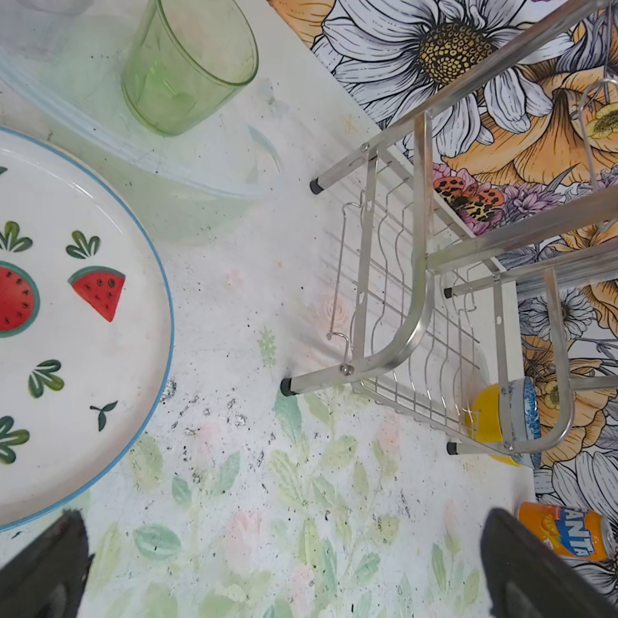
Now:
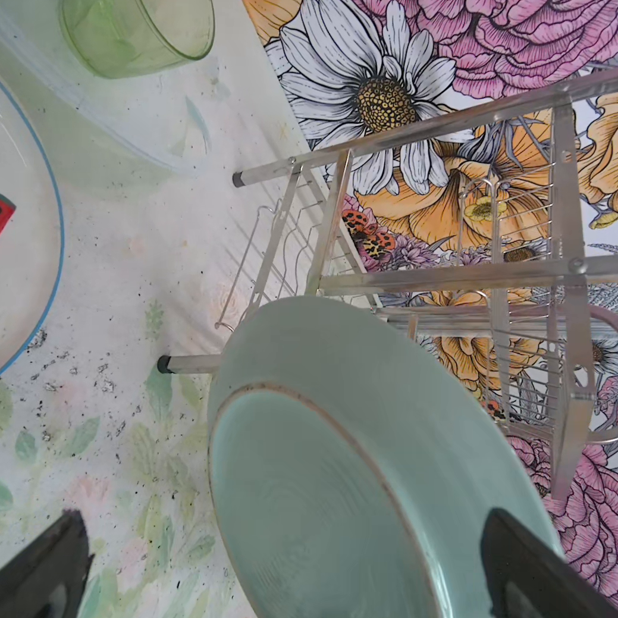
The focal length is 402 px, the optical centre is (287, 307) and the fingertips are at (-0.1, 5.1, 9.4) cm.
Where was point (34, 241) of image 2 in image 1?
[147, 301]
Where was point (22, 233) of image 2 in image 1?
[136, 297]
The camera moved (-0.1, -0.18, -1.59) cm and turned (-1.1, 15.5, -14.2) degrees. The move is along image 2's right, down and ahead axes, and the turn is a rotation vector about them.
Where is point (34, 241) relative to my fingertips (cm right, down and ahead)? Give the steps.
Match in image 1: (147, 301)
Lens distortion: small, but non-square pixels can throw off triangulation
Estimated depth ≈ 26.4 cm
Right of the camera ≈ -16.6 cm
Down from the camera ≈ -4.0 cm
From the fingertips = (right, down, depth) − fingertips = (-16.6, -4.0, 26.4) − (-0.1, 5.1, 9.4) = (-16.5, -9.1, 17.0) cm
If I closed now, would that point be between the fingertips? no
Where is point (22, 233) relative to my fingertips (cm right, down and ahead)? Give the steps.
Match in image 1: (136, 297)
Lens distortion: small, but non-square pixels can throw off triangulation
Estimated depth ≈ 25.9 cm
Right of the camera ≈ -17.1 cm
Down from the camera ≈ -4.4 cm
From the fingertips = (right, down, depth) − fingertips = (-17.1, -4.4, 25.9) − (-0.1, 5.1, 9.4) = (-17.0, -9.5, 16.5) cm
If I closed now, would that point be between the fingertips? no
